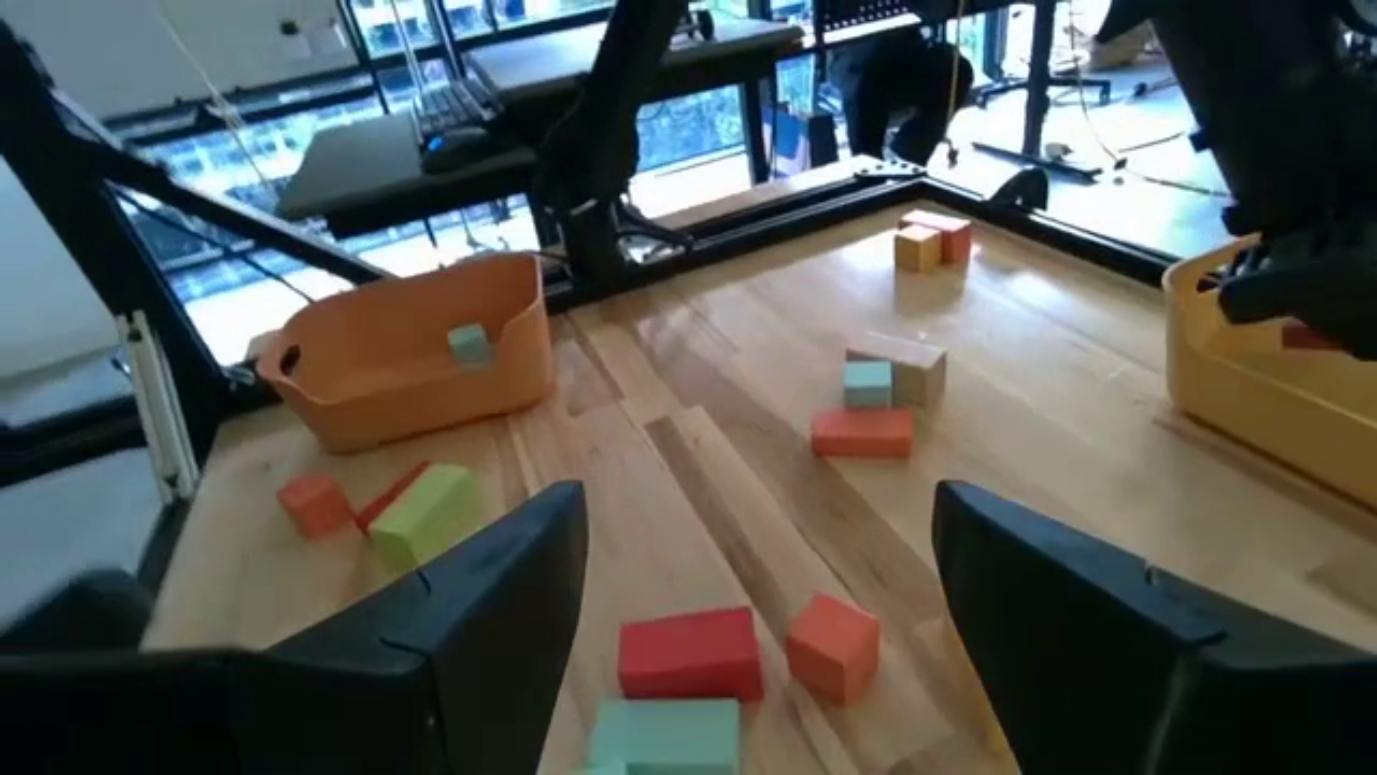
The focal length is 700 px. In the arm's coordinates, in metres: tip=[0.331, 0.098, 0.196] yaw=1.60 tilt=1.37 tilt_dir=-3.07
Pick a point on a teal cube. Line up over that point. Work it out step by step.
Teal cube: pixel (657, 735)
Spot straight below the gripper: below the picture
Offset right in the picture ≈ -0.065 m
Offset up in the picture ≈ 0.081 m
Picture right, in the arm's axes = (cos(yaw), sin(yaw)) = (cos(1.60), sin(1.60)) = (-0.029, 1.000)
Picture up, in the arm's axes = (-sin(yaw), cos(yaw)) = (-1.000, -0.029)
Move = offset right × picture right + offset up × picture up = -0.065 × (-0.029, 1.000) + 0.081 × (-1.000, -0.029) = (-0.079, -0.067) m
Target = tip + move = (0.331, 0.098) + (-0.079, -0.067) = (0.252, 0.031) m
Length of the move = √((-0.079)² + (-0.067)²) = 0.104 m
Already lined up (within 0.02 m)? 0.104 ≥ 0.02, so no
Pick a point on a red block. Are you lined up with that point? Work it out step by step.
Red block: pixel (691, 655)
Spot straight below the gripper: below the picture
Offset right in the picture ≈ -0.049 m
Offset up in the picture ≈ 0.107 m
Picture right, in the arm's axes = (cos(yaw), sin(yaw)) = (cos(1.60), sin(1.60)) = (-0.029, 1.000)
Picture up, in the arm's axes = (-sin(yaw), cos(yaw)) = (-1.000, -0.029)
Move = offset right × picture right + offset up × picture up = -0.049 × (-0.029, 1.000) + 0.107 × (-1.000, -0.029) = (-0.106, -0.052) m
Target = tip + move = (0.331, 0.098) + (-0.106, -0.052) = (0.225, 0.046) m
Length of the move = √((-0.106)² + (-0.052)²) = 0.118 m
Lined up (within 0.02 m)? 0.118 ≥ 0.02, so no
